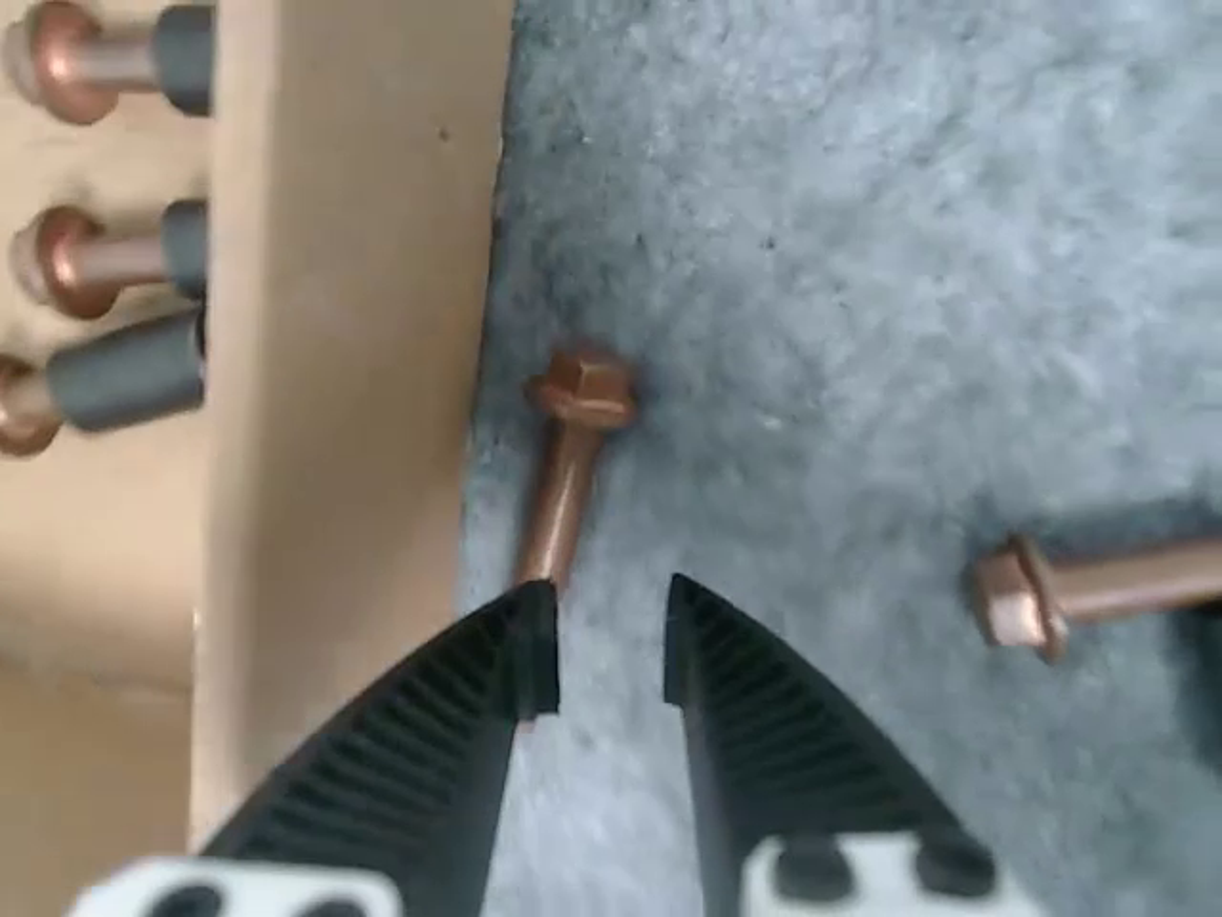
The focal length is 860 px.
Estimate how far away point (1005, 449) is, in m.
0.140
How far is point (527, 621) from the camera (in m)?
0.114
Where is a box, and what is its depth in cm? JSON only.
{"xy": [342, 421], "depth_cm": 11.5}
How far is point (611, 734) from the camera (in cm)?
16.7
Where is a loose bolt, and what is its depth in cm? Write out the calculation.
Location: (568, 461)
Edge pixels: (570, 567), (586, 346)
Apparent size = √((586 − 570)² + (567 − 346)²) = 222 px
True size ≈ 4.1 cm
Distance from the camera = focal length × true size ÷ apparent size = 860 × 4.1 ÷ 222 = 15.9 cm
